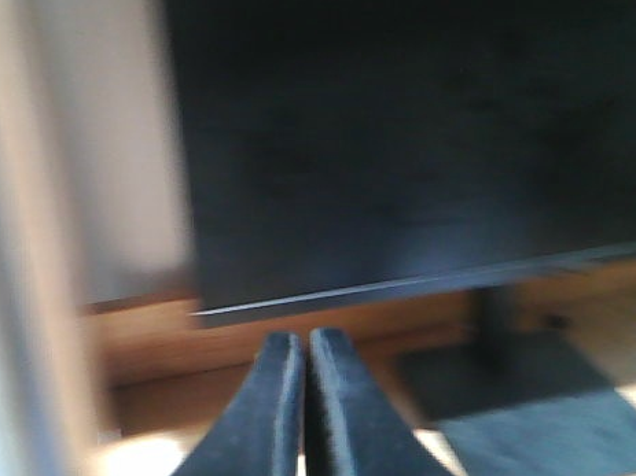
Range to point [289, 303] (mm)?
Around 444 millimetres.
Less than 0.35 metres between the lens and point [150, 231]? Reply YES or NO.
NO
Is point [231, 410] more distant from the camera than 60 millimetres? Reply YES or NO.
YES
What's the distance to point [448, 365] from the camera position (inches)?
That's 24.9 inches.
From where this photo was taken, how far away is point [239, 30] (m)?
Depth: 0.371 metres.
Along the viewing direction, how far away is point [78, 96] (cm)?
I'd estimate 52.7 centimetres.
